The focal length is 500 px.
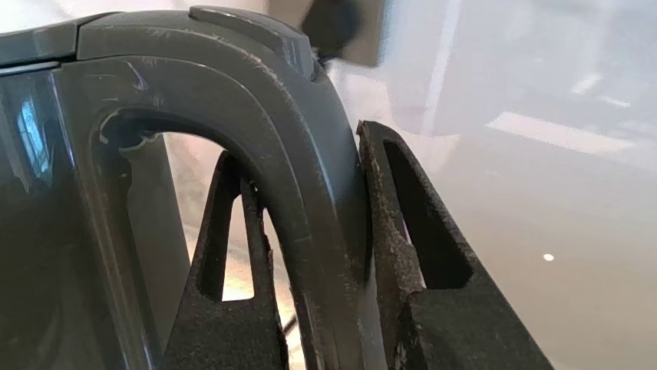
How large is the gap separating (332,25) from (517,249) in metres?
0.192

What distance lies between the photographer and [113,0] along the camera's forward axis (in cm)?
37.8

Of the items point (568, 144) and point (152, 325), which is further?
point (568, 144)

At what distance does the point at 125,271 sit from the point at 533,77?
0.818 feet

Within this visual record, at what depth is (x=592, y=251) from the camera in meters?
0.330

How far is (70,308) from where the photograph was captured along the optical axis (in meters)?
0.128

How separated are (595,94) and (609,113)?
0.014 meters

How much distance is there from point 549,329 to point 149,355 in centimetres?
31.0

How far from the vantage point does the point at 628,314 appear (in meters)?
0.341

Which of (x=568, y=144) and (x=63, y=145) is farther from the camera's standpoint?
(x=568, y=144)

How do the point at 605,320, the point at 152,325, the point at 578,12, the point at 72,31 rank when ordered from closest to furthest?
1. the point at 72,31
2. the point at 152,325
3. the point at 578,12
4. the point at 605,320

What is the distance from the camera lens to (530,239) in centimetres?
34.2

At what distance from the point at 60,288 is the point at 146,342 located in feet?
0.094

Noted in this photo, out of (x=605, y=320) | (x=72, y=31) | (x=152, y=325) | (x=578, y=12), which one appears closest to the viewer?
(x=72, y=31)

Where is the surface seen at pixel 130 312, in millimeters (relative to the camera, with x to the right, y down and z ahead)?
(-55, 35, 134)

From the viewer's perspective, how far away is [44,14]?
1.358 feet

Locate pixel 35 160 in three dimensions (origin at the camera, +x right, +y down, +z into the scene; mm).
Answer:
(-72, -6, 115)

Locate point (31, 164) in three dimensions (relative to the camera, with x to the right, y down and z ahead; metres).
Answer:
(-0.073, -0.005, 0.115)

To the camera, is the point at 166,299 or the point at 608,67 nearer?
the point at 166,299

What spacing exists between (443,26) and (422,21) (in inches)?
0.49

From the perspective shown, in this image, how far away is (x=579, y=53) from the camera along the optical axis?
27.9 cm

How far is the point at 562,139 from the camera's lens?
0.997ft

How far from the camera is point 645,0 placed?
0.257m
